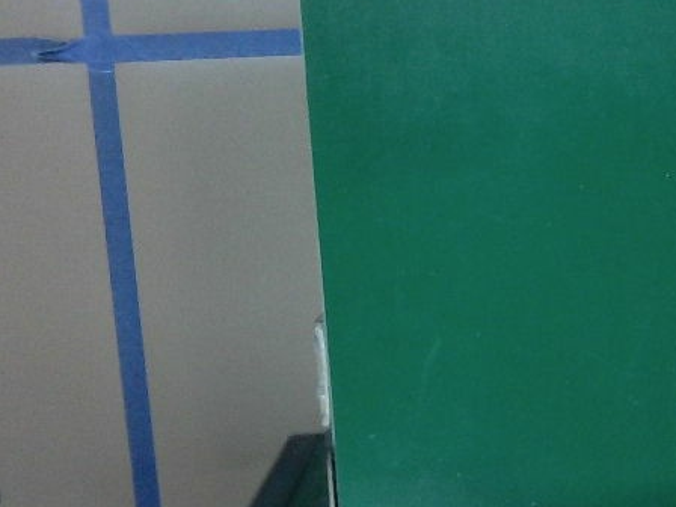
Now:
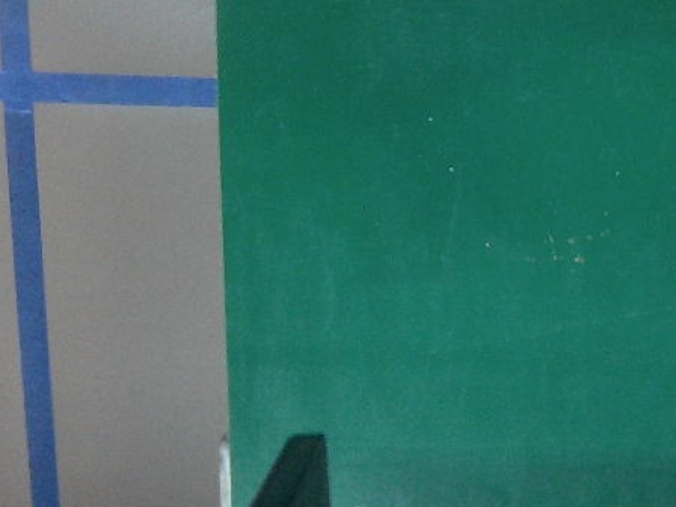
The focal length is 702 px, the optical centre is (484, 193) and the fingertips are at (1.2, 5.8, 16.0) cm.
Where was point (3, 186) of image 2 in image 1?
[90, 140]
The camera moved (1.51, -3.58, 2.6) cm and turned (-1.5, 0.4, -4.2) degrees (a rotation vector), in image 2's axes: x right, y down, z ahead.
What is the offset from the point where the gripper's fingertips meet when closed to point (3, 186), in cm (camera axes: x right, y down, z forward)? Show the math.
In image 1: (90, 140)
Lens distortion: small
With the camera's turn undone = (90, 140) rotated by (1.5, -0.4, 4.2) degrees = (88, 92)
Disparity in y = 92 - 186 = -94 px
Pixels from centre = 92 - 193 = -101 px
Depth = (focal length * move down - pixels from centre * move ahead) / disparity = (702 * (-3.58) - (-101) * 2.6) / (-94) = (-2513.16 - (-262.6)) / (-94) = -2250.56 / (-94) = 23.9 cm
Right of the camera = (x - centre x) * depth / focal length = (3 - 484) * 23.9 / 702 = -16.4 cm
Down from the camera = (y - centre y) * depth / focal length = (186 - 193) * 23.9 / 702 = -0.2 cm
From the fingertips = (right, down, depth) - fingertips = (-16.4, -0.2, 23.9) - (1.2, 5.8, 16.0) = (-17.6, -6.0, 7.9) cm
Between the fingers? no
